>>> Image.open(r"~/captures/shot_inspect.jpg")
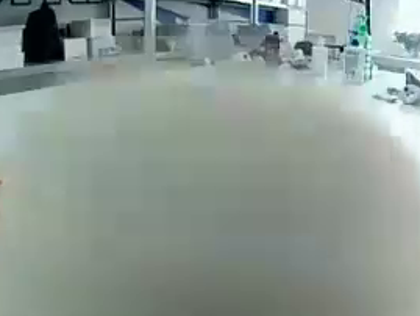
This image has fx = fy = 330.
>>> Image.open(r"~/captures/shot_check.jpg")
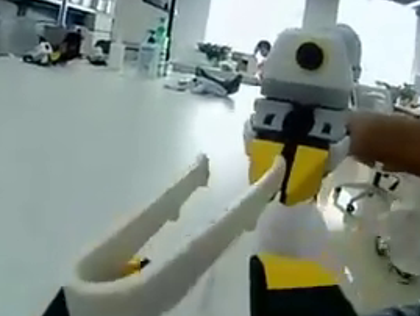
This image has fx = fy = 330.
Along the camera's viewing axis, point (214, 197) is thirty-two centimetres out.
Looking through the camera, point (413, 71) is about four hundred eighty-five centimetres away.
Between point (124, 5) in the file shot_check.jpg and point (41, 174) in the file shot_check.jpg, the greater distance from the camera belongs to point (124, 5) in the file shot_check.jpg.
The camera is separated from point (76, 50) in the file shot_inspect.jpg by two hundred twenty-two centimetres.
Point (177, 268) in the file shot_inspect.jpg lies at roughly twenty-six centimetres from the camera.
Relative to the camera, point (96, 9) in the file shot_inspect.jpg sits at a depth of two hundred fifty-two centimetres.
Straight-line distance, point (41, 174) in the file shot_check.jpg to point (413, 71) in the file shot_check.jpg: six hundred seven centimetres.
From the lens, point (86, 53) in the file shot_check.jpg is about one hundred seventy-one centimetres away.
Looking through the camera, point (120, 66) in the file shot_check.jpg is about one hundred thirty-four centimetres away.
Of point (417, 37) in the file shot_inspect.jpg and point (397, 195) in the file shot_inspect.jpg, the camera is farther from point (417, 37) in the file shot_inspect.jpg.
